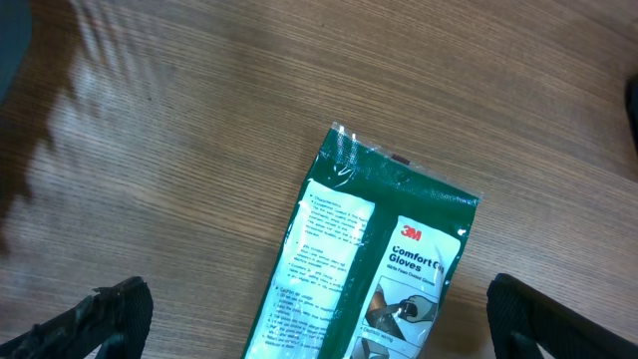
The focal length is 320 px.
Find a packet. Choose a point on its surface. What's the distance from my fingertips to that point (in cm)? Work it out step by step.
Where the fingertips would meet: pixel (316, 294), depth: about 9.5 cm
Packet: pixel (377, 233), depth: about 23.7 cm
Ahead = object depth - fingertip depth = 23.7 - 9.5 = 14.2 cm
Right of the fingertips: about 4.3 cm
Down from the fingertips: about 0.5 cm
Distance = sqrt(ahead^2 + right^2 + down^2) = sqrt(14.2^2 + 4.3^2 + 0.5^2) = 14.8 cm
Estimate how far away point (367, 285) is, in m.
0.235
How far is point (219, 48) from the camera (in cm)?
23.7
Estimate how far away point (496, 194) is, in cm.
27.6
